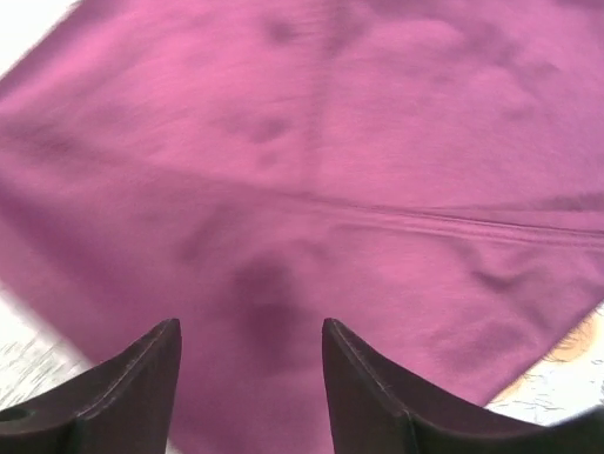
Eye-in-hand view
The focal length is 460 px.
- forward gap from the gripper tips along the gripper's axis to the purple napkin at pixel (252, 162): 0.070 meters
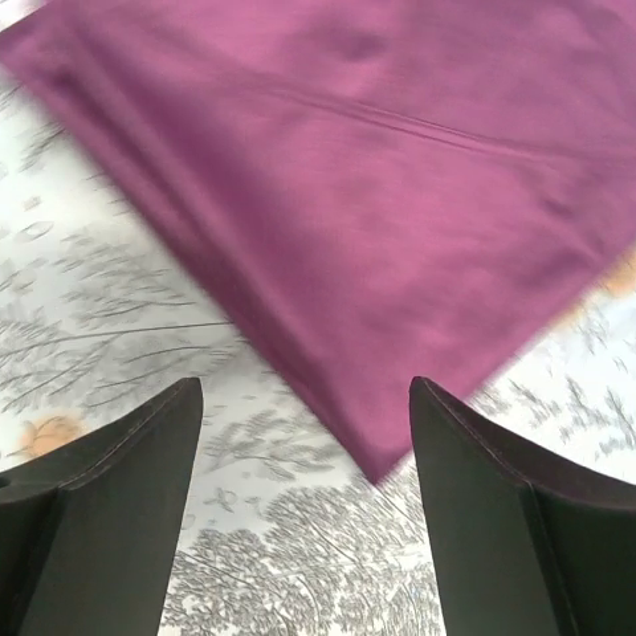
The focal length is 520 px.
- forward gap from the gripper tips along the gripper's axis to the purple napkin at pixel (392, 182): 0.110 meters
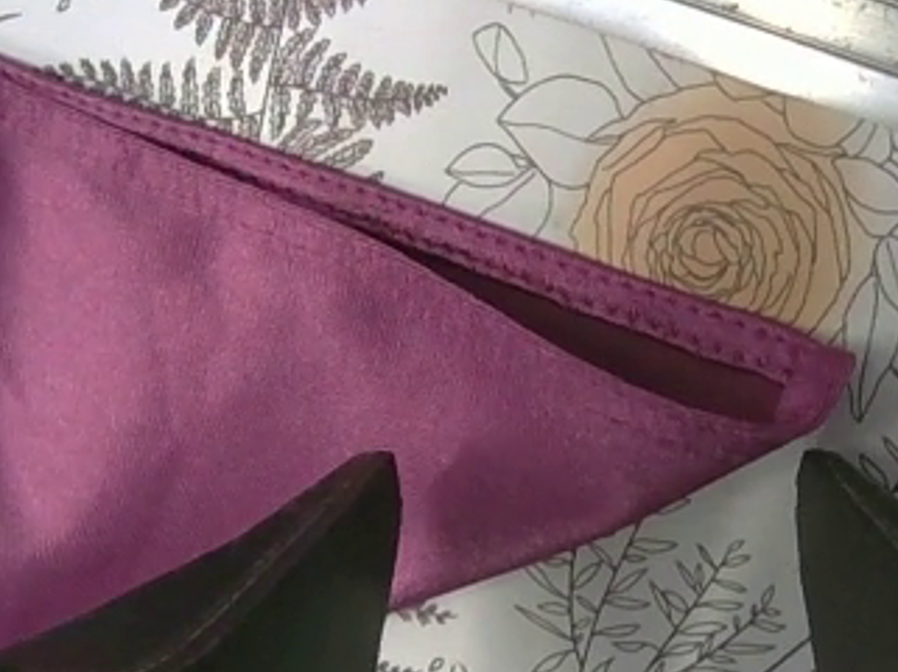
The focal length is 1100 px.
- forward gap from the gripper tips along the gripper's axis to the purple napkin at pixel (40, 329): 0.041 meters
